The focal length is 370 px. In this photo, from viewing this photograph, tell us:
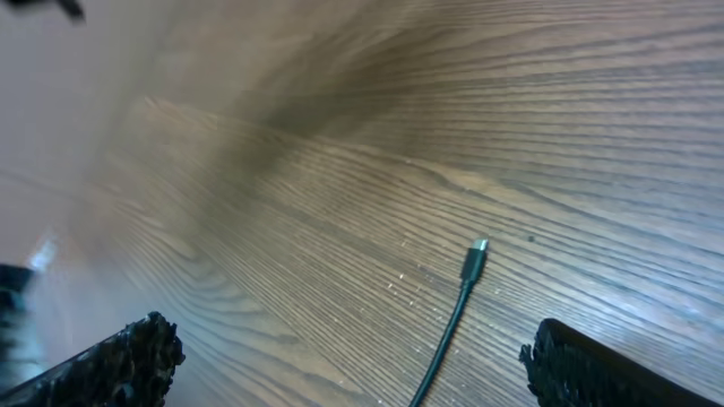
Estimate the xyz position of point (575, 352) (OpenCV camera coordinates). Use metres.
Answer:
(0.046, 0.032, 0.078)

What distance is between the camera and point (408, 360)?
0.232m

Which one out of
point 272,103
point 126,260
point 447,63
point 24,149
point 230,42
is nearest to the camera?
point 447,63

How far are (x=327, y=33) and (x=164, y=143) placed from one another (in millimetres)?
321

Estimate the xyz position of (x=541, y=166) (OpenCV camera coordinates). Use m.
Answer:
(0.113, -0.022, 0.227)

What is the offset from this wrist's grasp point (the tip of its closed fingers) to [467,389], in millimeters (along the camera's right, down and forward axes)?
(62, 72, 112)

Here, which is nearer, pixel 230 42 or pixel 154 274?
pixel 154 274

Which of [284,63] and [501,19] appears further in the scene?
[284,63]

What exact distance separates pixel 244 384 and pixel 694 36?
386mm

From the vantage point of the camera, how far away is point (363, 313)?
0.262m

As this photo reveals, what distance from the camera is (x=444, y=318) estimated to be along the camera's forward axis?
229 mm

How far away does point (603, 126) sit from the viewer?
214 millimetres

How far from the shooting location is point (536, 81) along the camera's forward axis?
248 mm

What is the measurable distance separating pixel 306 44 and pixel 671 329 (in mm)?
412

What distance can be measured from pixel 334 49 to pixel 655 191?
0.316 metres

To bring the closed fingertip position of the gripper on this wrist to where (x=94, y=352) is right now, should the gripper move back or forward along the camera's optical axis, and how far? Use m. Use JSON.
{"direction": "back", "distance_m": 0.023}

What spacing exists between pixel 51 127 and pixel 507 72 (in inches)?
28.94

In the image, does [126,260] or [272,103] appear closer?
[272,103]

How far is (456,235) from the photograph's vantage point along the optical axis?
243 millimetres

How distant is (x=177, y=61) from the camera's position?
25.98 inches

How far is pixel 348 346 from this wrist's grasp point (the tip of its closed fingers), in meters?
0.179

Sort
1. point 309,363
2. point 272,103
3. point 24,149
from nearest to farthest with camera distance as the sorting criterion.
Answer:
point 309,363, point 272,103, point 24,149

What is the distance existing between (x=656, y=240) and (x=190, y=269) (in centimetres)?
40.8

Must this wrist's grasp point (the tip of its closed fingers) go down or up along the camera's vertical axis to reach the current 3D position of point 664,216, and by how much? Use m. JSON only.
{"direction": "up", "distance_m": 0.027}

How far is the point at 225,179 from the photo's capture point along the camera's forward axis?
0.428 meters

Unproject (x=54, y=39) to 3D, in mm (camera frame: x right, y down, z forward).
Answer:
(-498, -267, 597)

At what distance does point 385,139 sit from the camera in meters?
0.307
